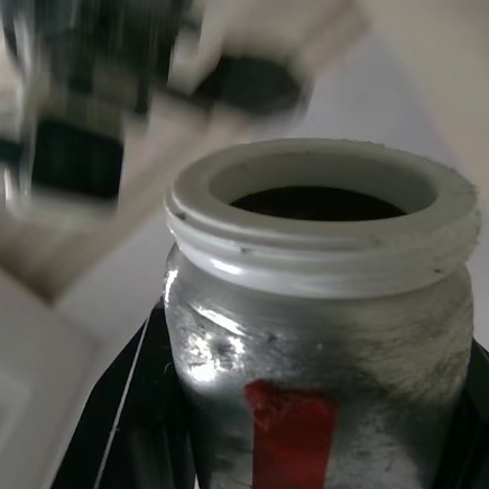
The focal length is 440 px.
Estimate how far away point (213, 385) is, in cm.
6.2
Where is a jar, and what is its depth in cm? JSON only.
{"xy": [319, 291], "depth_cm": 5.4}
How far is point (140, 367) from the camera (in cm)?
7.0
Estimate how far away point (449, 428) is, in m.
0.066
